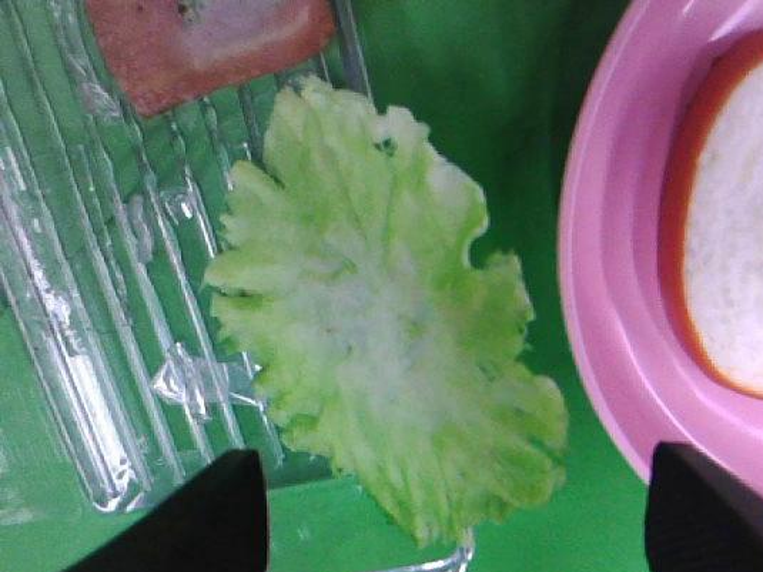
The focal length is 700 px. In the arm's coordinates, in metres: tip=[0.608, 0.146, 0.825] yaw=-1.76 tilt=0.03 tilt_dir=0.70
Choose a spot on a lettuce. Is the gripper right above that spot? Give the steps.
Lettuce: pixel (388, 343)
Where the gripper would land: (454, 415)
Gap right in the picture ≈ -0.016 m
Gap up in the picture ≈ 0.009 m
Picture right, in the arm's axes = (cos(yaw), sin(yaw)) = (cos(-1.76), sin(-1.76)) = (-0.188, -0.982)
Picture up, in the arm's axes = (-sin(yaw), cos(yaw)) = (0.982, -0.188)
Move = gap right × picture right + gap up × picture up = -0.016 × (-0.188, -0.982) + 0.009 × (0.982, -0.188) = (0.012, 0.014) m
New position = tip + move = (0.608, 0.146) + (0.012, 0.014) = (0.620, 0.160) m
Distance to move = √(0.012² + 0.014²) = 0.018 m
Lined up (within 0.02 m)? 0.018 < 0.02, so yes
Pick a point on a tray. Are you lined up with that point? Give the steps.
Tray: pixel (121, 395)
Where the gripper would land: (454, 415)
Gap right in the picture ≈ -0.102 m
Gap up in the picture ≈ -0.030 m, after correcting for the viewing angle (in raw pixels, the point is above the landing spot)
Picture right, in the arm's axes = (cos(yaw), sin(yaw)) = (cos(-1.76), sin(-1.76)) = (-0.188, -0.982)
Picture up, in the arm's axes = (-sin(yaw), cos(yaw)) = (0.982, -0.188)
Move = gap right × picture right + gap up × picture up = -0.102 × (-0.188, -0.982) + (-0.030) × (0.982, -0.188) = (-0.010, 0.106) m
New position = tip + move = (0.608, 0.146) + (-0.010, 0.106) = (0.598, 0.252) m
Distance to move = √((-0.010)² + 0.106²) = 0.106 m
Lined up (within 0.02 m)? 0.106 ≥ 0.02, so no
